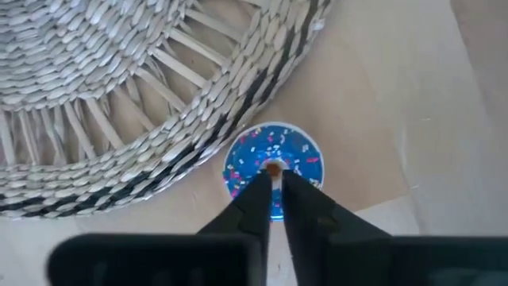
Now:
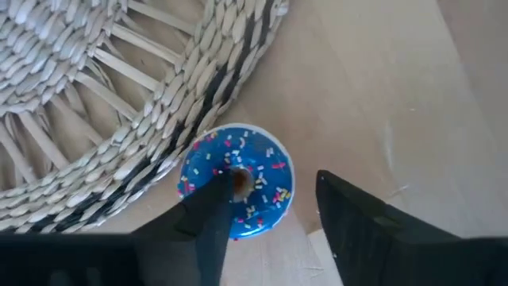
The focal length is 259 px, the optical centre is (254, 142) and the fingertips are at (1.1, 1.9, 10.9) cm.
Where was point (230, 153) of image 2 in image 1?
[271, 147]
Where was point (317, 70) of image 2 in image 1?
[346, 78]
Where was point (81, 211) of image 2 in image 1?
[132, 186]
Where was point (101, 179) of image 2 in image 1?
[150, 160]
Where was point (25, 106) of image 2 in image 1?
[92, 93]
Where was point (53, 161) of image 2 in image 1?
[111, 141]
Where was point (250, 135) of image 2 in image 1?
[289, 133]
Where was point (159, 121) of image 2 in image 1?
[205, 114]
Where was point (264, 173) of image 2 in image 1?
[300, 166]
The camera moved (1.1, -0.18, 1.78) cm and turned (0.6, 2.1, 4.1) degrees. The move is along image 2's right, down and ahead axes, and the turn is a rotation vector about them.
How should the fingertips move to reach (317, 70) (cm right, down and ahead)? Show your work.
Same point in image 1: (346, 78)
Lens distortion: small
With the camera's turn undone = (346, 78) rotated by (-0.6, -2.1, -4.1) degrees = (331, 76)
Parallax in x = 331 − 317 = 14 px
Pixels from centre = 331 − 254 = 77 px
Depth = (focal length × move right − pixels from centre × move ahead) / parallax = (259 × 1.1 − 77 × 1.78) / 14 = (284.9 − 137.06) / 14 = 147.84 / 14 = 10.6 cm
Right of the camera = (x − centre x) × depth / focal length = (317 − 254) × 10.6 / 259 = 2.6 cm
Down from the camera = (y − centre y) × depth / focal length = (70 − 142) × 10.6 / 259 = -2.9 cm
From the fingertips = (right, down, depth) − fingertips = (2.6, -2.9, 10.6) − (1.1, 1.9, 10.9) = (1.5, -4.8, -0.3) cm
Is that point where the fingertips would close? no
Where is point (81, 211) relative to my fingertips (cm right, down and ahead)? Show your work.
Same point in image 1: (132, 186)
Lens distortion: small
With the camera's turn undone = (132, 186) rotated by (-0.6, -2.1, -4.1) degrees = (124, 199)
Parallax in x = 124 − 81 = 43 px
Pixels from centre = 124 − 254 = -130 px
Depth = (focal length × move right − pixels from centre × move ahead) / parallax = (259 × 1.1 − (-130) × 1.78) / 43 = (284.9 − (-231.4)) / 43 = 516.3 / 43 = 12.0 cm
Right of the camera = (x − centre x) × depth / focal length = (81 − 254) × 12.0 / 259 = -8.0 cm
Down from the camera = (y − centre y) × depth / focal length = (211 − 142) × 12.0 / 259 = 3.2 cm
From the fingertips = (right, down, depth) − fingertips = (-8.0, 3.2, 12.0) − (1.1, 1.9, 10.9) = (-9.1, 1.3, 1.1) cm
Is that point where the fingertips would close? no
